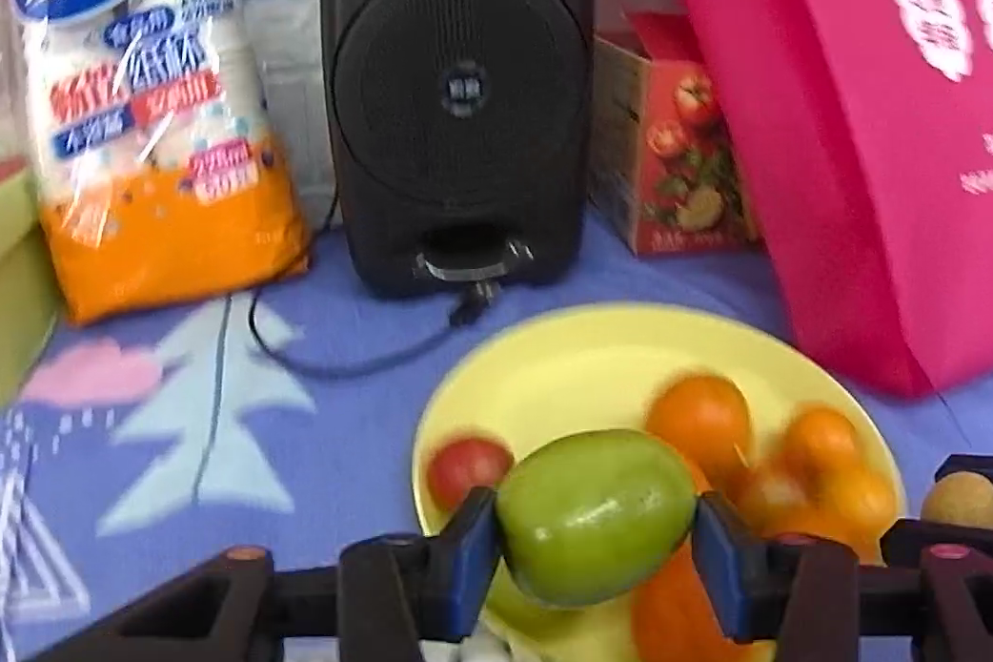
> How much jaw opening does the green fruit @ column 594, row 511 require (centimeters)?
4.0
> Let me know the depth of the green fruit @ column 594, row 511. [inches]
5.2
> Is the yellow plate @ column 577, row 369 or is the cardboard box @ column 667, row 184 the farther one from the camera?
cardboard box
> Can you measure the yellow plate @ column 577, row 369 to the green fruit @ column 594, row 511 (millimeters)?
183
